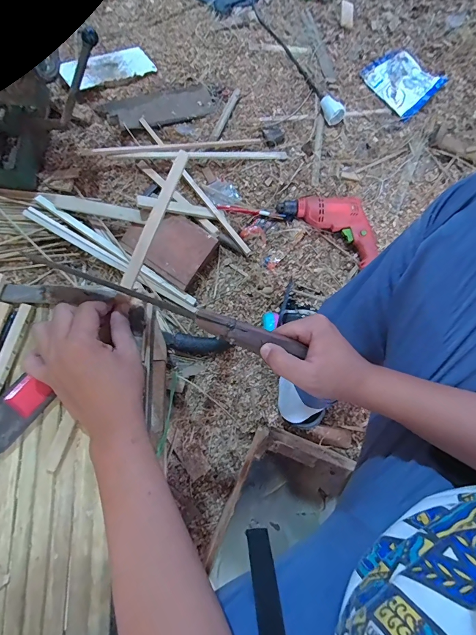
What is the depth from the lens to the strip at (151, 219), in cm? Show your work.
Edge pixels: (184, 151), (125, 287)
Real span parallel to the image plane ≈ 18.0 cm
Span in the image = √((184 - 125)² + (287 - 151)²) = 148 px
Focal length ≈ 340 px
Depth = focal length × real span / span in the image = 340 × 18.0 / 148 = 41.4 cm
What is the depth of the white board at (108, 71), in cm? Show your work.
Edge pixels: (62, 79), (151, 60)
Real span parallel to the image plane ≈ 22.3 cm
Span in the image = √((151 - 62)² + (79 - 60)²) = 91 px
Depth = focal length × real span / span in the image = 340 × 22.3 / 91 = 83.3 cm
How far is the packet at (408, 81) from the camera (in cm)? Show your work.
Edge pixels: (374, 61), (421, 108)
Real span parallel to the image plane ≈ 17.6 cm
Span in the image = √((421 - 374)² + (108 - 61)²) = 66 px
Depth = focal length × real span / span in the image = 340 × 17.6 / 66 = 90.7 cm
